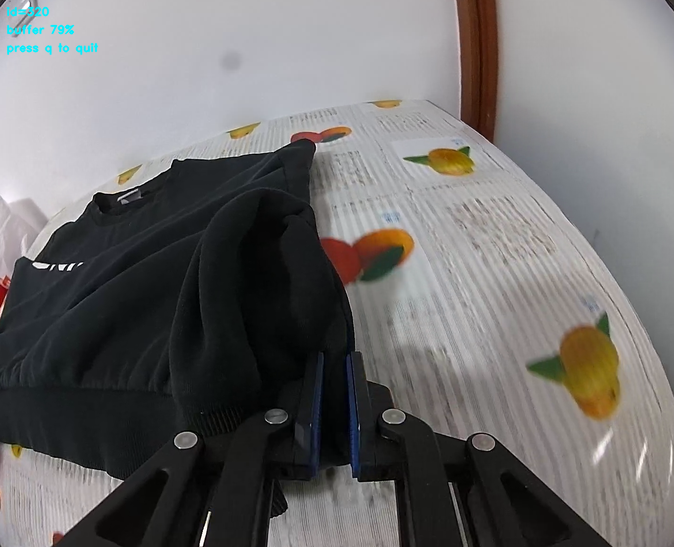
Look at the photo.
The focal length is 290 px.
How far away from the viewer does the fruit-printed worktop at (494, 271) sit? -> That's 174 mm.
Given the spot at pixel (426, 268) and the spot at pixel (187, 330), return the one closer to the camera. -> the spot at pixel (187, 330)
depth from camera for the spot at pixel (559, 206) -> It's roughly 336 mm from the lens.
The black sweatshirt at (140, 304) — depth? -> Close to 171 mm.
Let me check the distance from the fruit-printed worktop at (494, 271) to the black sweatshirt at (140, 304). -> That's roughly 244 mm.
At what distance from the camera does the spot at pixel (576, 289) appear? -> Around 153 mm.
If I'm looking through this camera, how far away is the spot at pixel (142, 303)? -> 172 mm or so.
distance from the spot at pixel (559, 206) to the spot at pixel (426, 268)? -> Around 328 mm.
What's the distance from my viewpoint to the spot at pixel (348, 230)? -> Its depth is about 219 mm.
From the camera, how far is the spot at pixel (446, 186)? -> 242 mm or so.
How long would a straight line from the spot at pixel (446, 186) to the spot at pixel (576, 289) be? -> About 143 mm.
